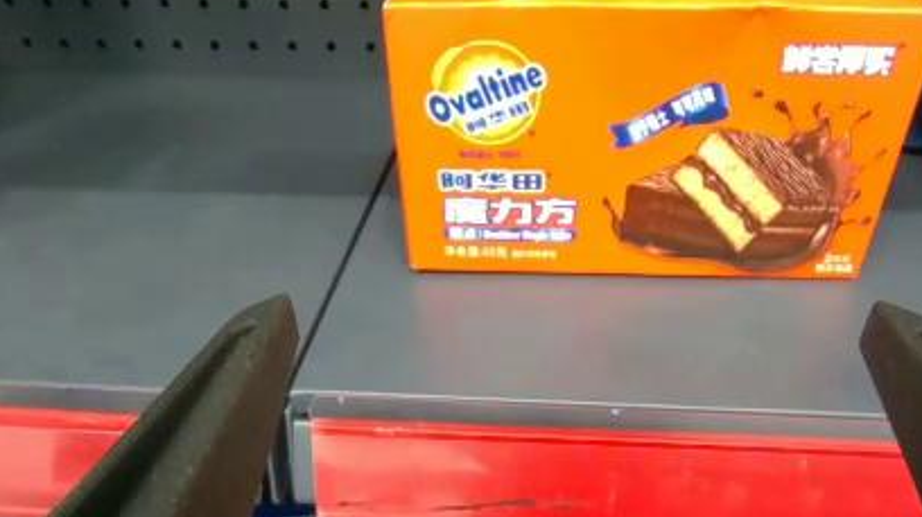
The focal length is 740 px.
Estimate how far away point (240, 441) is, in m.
0.100
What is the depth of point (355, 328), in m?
0.269
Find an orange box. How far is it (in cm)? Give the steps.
Position in the image: (654, 120)
Edge pixels: (394, 119), (907, 128)
Size in the image = √((907 − 394)² + (128 − 119)²) = 513 px
Physical size ≈ 18.3 cm
Distance = focal length × physical size / size in the image = 740 × 18.3 / 513 = 26.4 cm
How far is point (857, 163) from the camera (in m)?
0.275
